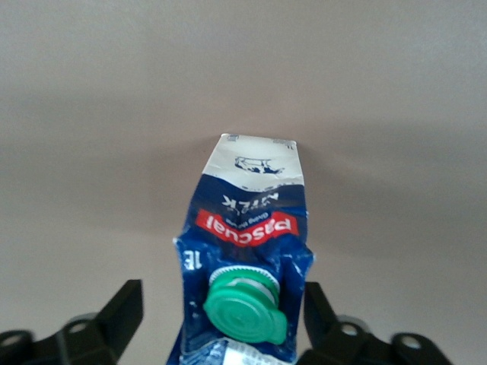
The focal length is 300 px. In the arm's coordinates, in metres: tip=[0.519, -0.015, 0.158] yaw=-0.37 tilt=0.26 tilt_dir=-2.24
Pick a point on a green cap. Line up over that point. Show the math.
Green cap: at (240, 306)
Where the gripper would land: (226, 290)
Error right in the image ≈ 0.013 m
Error up in the image ≈ 0.028 m, ignoring height (the point only appears below the landing spot because of the viewpoint)
Image right, in the arm's axes = (cos(yaw), sin(yaw)) = (cos(-0.37), sin(-0.37)) = (0.932, -0.362)
Image up, in the arm's axes = (-sin(yaw), cos(yaw)) = (0.362, 0.932)
Move = error right × image right + error up × image up = 0.013 × (0.932, -0.362) + 0.028 × (0.362, 0.932) = (0.022, 0.021) m
New position = tip + move = (0.519, -0.015) + (0.022, 0.021) = (0.541, 0.006) m
Distance to move = √(0.022² + 0.021²) = 0.030 m
Lined up before moving (within 0.02 m)? 0.030 ≥ 0.02, so no
